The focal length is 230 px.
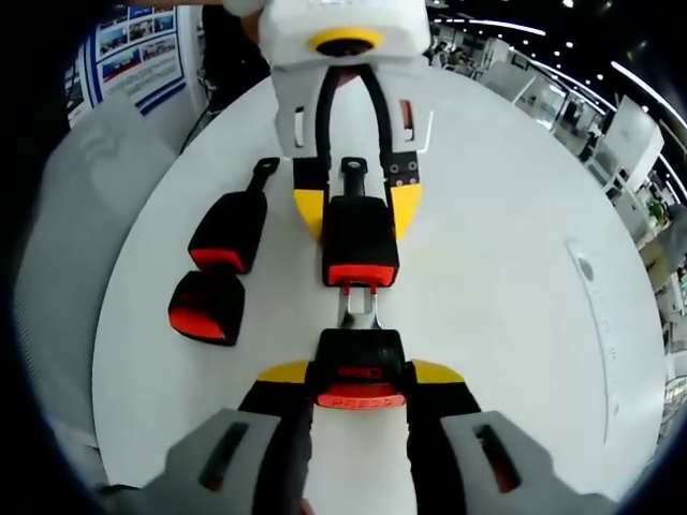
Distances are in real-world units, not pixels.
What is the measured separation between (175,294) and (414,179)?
17.9 centimetres

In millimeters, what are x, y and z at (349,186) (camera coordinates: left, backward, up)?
(3, -209, 73)

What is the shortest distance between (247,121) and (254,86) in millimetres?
342

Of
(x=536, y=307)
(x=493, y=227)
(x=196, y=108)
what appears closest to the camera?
(x=536, y=307)

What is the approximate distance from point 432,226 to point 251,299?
6.50 inches

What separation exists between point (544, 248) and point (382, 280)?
0.711ft

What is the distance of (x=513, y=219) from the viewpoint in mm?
219

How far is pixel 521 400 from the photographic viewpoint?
115 mm

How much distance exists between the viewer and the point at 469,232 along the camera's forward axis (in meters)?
0.20

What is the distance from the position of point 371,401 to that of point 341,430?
0.114 feet

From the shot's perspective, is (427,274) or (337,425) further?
(427,274)

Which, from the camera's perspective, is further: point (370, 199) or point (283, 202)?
point (283, 202)

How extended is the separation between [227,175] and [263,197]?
10.2 cm

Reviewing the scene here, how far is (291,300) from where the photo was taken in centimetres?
15.4

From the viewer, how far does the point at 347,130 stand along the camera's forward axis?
295mm

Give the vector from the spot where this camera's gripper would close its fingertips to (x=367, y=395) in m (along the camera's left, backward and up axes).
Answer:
(-0.004, 0.024, -0.006)

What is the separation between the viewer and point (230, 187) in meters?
0.22

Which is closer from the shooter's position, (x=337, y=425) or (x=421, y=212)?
(x=337, y=425)

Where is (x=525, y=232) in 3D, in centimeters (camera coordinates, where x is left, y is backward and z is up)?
(-20.4, -20.9, 3.5)

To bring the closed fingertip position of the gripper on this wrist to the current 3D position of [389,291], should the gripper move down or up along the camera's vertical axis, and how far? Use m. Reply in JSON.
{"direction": "up", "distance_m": 0.041}

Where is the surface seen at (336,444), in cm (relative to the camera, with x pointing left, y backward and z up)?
(0.9, -10.5, -11.0)

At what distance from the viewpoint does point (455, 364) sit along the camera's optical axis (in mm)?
135

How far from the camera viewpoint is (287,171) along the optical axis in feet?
0.77

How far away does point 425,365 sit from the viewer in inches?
3.83

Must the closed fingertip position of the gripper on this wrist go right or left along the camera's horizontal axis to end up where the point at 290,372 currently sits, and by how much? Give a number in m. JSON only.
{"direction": "left", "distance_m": 0.031}

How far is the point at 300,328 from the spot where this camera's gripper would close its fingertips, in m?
0.05

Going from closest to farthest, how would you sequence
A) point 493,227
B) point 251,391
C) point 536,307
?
point 251,391, point 536,307, point 493,227
